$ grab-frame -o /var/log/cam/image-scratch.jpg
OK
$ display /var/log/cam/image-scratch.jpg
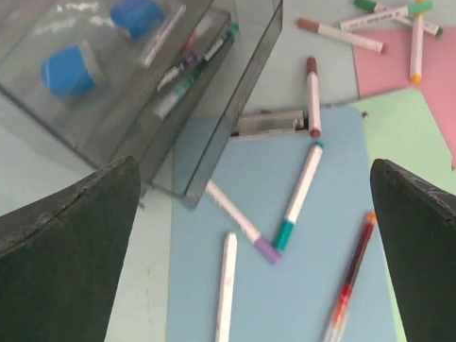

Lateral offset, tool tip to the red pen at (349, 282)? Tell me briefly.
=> Just about 0.092 m to the right.
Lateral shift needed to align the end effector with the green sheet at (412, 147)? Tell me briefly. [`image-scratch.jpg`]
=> Probably 0.176 m to the right.
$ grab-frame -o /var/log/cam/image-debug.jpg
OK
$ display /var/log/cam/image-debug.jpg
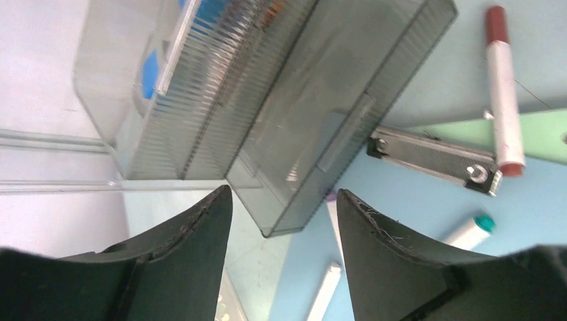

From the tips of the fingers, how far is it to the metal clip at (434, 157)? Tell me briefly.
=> About 0.132 m from the metal clip at (434, 157).
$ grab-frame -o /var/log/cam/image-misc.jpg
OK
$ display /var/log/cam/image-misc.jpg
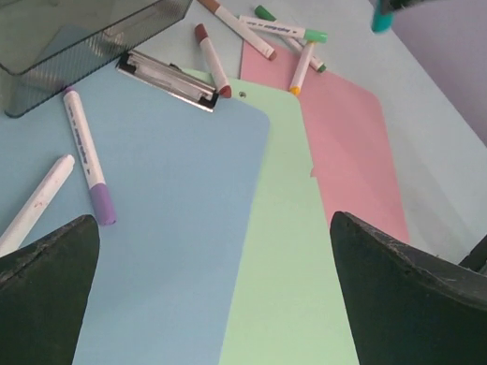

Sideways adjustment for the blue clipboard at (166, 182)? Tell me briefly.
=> Roughly 0.040 m to the left.
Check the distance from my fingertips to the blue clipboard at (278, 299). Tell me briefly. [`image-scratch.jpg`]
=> approx 0.293 m
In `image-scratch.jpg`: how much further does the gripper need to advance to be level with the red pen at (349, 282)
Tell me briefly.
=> Roughly 0.045 m ahead of the tips.
